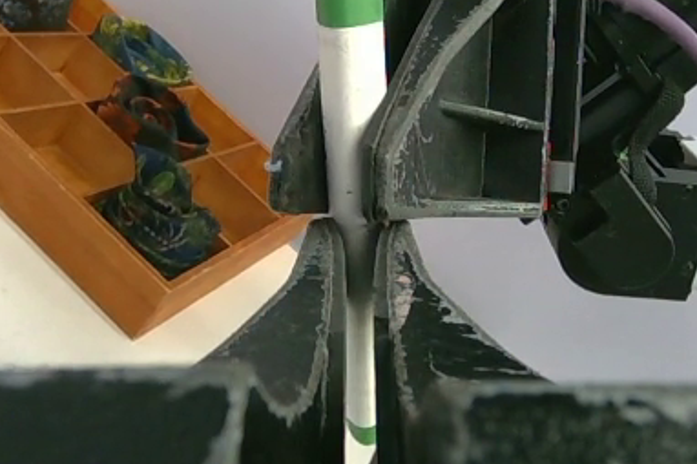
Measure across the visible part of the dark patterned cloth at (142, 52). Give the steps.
Physical size: about 9.3 cm
Edges: (100, 19), (183, 85)
Size in pixels = sqrt((183 - 100)^2 + (85 - 19)^2) = 106 px
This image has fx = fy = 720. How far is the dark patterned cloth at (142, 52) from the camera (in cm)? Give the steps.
Distance from the camera = focal length * physical size / size in pixels = 720 * 9.3 / 106 = 63.2 cm
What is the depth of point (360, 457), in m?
0.51
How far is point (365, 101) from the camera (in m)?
0.14
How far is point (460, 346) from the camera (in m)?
0.08
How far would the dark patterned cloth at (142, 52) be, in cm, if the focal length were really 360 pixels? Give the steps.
Distance from the camera = focal length * physical size / size in pixels = 360 * 9.3 / 106 = 31.6 cm
